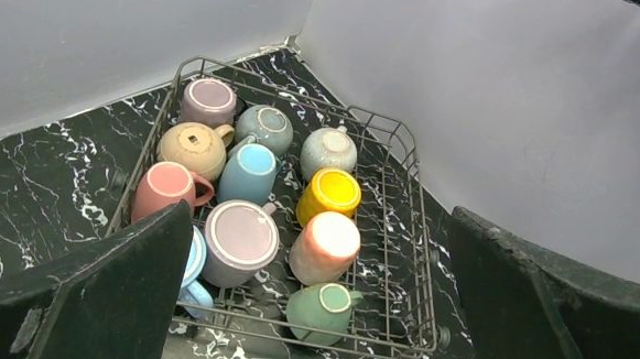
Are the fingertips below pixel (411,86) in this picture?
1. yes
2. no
1.
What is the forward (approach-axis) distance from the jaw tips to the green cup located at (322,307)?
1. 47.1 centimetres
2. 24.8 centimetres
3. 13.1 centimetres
3.
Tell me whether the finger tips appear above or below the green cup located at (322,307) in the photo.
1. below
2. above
2.
